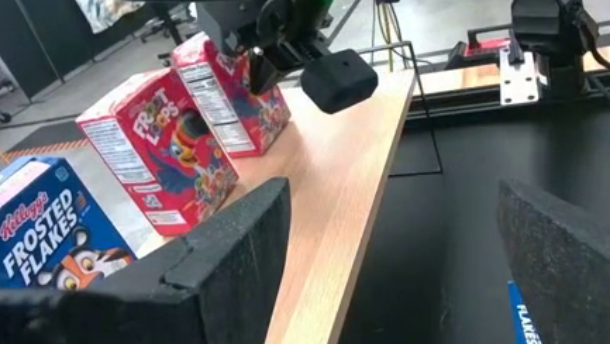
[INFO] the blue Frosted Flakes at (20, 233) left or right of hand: Left
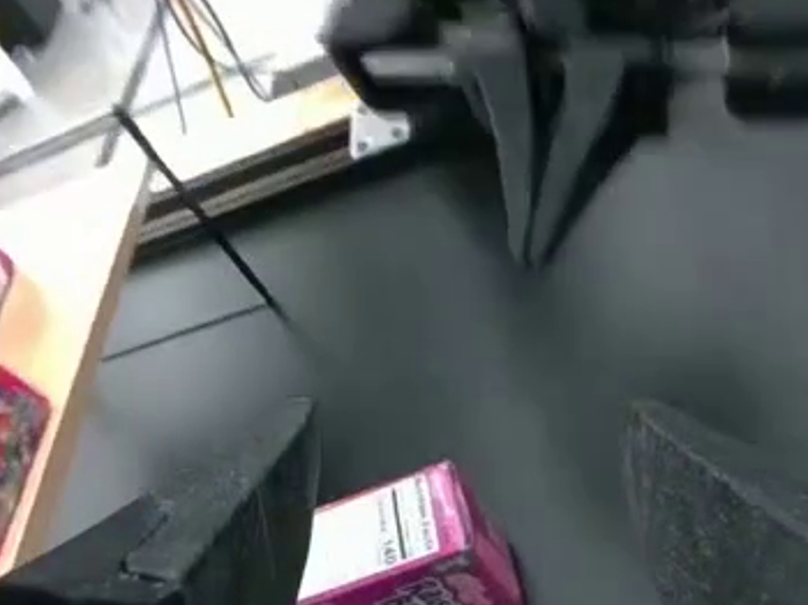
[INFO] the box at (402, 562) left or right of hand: Left
